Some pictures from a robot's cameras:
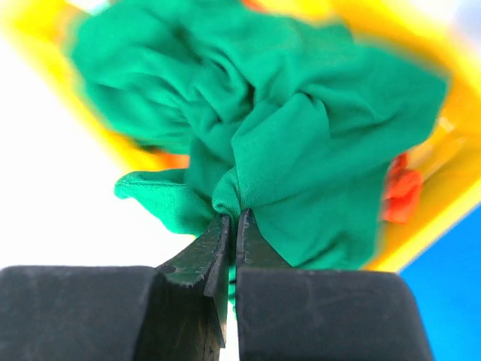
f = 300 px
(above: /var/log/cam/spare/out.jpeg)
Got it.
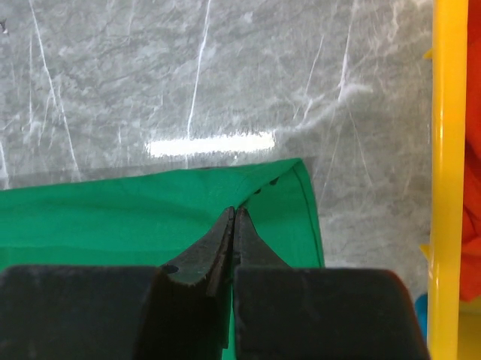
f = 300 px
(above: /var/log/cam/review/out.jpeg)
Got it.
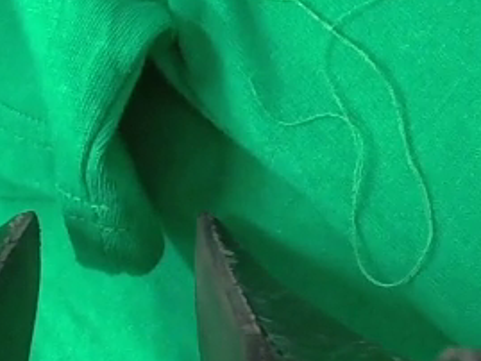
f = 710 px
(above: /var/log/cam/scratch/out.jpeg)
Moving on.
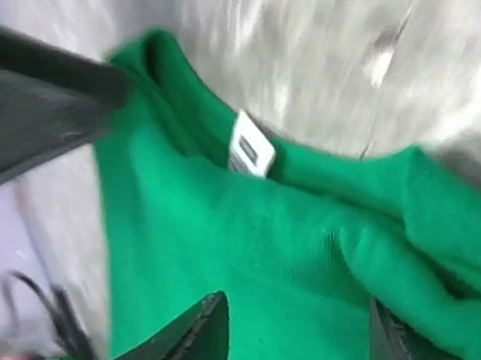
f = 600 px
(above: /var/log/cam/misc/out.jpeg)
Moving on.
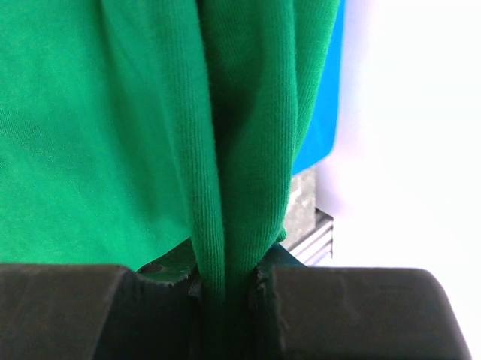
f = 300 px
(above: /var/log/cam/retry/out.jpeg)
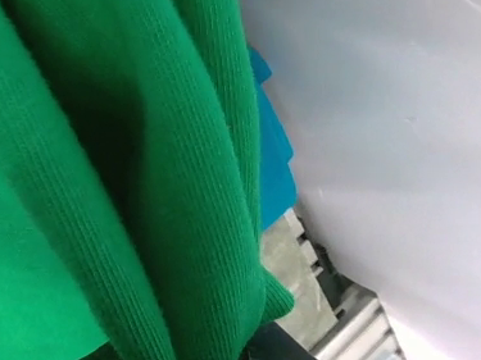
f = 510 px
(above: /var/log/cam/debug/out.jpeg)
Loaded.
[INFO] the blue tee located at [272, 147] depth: 29 centimetres.
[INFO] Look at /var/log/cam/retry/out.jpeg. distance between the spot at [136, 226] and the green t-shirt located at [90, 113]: 7 centimetres.
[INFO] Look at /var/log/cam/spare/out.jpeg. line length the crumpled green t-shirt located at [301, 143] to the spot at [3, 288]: 16 centimetres.
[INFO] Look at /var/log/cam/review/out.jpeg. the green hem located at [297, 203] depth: 23 centimetres.
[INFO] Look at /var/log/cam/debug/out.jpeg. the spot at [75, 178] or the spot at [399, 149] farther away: The spot at [399, 149].
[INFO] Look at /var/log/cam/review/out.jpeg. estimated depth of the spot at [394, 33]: 20 centimetres.
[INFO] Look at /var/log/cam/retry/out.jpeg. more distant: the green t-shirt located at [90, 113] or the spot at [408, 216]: The spot at [408, 216].
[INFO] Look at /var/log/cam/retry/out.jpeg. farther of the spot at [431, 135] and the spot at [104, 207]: The spot at [431, 135].
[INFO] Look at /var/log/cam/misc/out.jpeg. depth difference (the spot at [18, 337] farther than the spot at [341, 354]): 76 centimetres.
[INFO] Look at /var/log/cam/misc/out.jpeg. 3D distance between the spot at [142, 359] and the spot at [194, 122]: 13 centimetres.
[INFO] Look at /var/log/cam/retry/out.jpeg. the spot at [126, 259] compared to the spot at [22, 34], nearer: The spot at [22, 34].
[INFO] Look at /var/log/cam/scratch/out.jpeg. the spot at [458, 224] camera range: 12 centimetres.
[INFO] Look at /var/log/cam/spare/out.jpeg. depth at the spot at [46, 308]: 3 centimetres.
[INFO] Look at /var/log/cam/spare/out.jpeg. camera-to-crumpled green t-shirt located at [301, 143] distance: 18 centimetres.
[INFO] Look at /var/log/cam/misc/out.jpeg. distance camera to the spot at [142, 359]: 10 centimetres.
